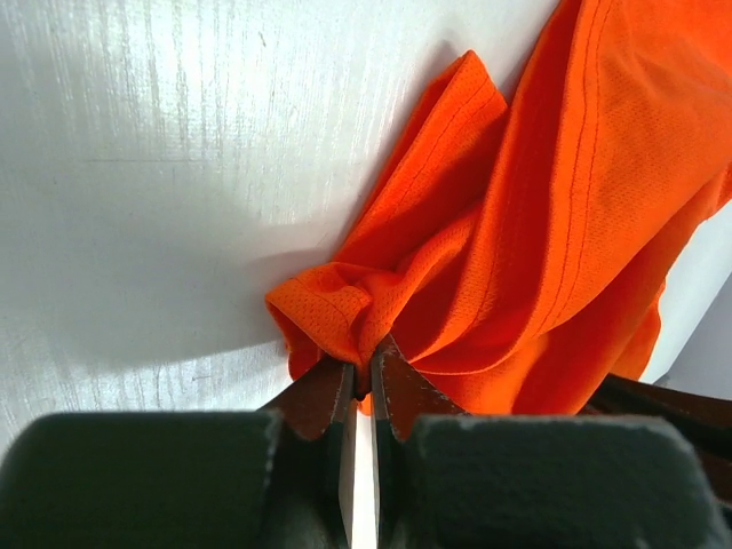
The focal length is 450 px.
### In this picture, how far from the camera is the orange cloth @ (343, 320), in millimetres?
About 123 millimetres

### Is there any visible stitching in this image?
Yes, there is.

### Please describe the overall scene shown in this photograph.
A dark two-fingered gripper is pinching part of a bright orange piece of fabric with stitched seams. The fabric lies in folds and extends toward the upper right across a pale, slightly shiny surface.

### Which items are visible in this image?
A gripper, a piece of fabric and a pale surface.

